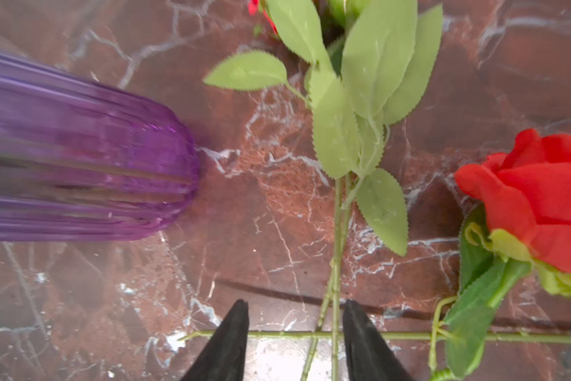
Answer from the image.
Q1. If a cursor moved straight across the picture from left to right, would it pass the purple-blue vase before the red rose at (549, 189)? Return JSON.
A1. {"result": "yes"}

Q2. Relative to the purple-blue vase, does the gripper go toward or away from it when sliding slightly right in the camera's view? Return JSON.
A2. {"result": "away from"}

